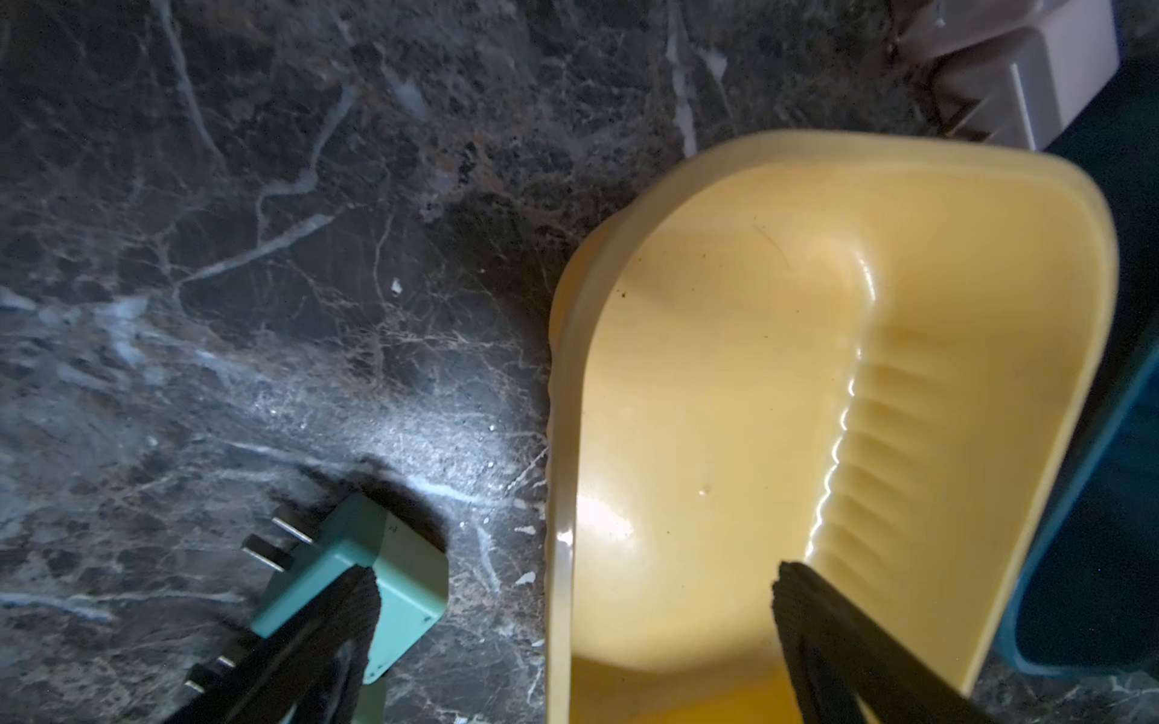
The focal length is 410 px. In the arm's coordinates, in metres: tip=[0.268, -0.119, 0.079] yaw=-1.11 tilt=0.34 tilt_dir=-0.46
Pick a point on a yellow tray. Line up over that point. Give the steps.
Yellow tray: pixel (753, 376)
Where the gripper would land: (571, 583)
Offset right in the picture ≈ 0.094 m
Offset up in the picture ≈ 0.020 m
Picture right, in the arm's axes = (cos(yaw), sin(yaw)) = (cos(-1.11), sin(-1.11)) = (0.445, -0.896)
Picture up, in the arm's axes = (-sin(yaw), cos(yaw)) = (0.896, 0.445)
Move = offset right * picture right + offset up * picture up = 0.094 * (0.445, -0.896) + 0.020 * (0.896, 0.445) = (0.060, -0.075) m
Target = tip + move = (0.268, -0.119) + (0.060, -0.075) = (0.328, -0.194) m
Distance to move = sqrt(0.060^2 + (-0.075)^2) = 0.096 m
Lined up before the move (within 0.02 m)? 0.096 >= 0.02, so no
